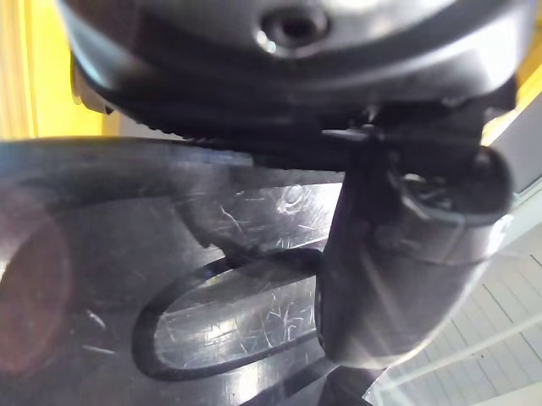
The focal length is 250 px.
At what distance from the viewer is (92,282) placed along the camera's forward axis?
71 mm

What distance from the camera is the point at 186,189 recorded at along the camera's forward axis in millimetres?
70

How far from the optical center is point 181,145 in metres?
0.065

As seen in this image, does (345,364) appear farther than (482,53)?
Yes

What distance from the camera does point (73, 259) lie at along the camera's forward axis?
0.068 m

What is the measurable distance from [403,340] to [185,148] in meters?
0.074

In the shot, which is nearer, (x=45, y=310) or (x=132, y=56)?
(x=132, y=56)

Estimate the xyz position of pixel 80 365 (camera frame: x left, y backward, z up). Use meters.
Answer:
(0.067, -0.083, -0.050)

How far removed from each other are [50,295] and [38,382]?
0.138ft

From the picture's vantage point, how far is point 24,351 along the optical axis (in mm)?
70

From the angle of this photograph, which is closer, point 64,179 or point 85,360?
point 64,179

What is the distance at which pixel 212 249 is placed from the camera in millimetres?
82

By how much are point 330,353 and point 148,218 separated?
0.074 metres

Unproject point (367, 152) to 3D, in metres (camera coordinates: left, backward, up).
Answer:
(-0.020, -0.060, 0.015)

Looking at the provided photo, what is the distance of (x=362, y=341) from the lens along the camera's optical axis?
78 millimetres

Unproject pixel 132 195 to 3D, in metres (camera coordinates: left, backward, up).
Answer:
(0.036, -0.061, 0.005)

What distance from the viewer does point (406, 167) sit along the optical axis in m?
0.054

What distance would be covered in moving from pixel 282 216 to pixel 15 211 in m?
0.067

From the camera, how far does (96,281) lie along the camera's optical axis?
7.2 centimetres

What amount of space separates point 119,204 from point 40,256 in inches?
1.01

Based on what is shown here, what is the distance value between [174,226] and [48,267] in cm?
3.2
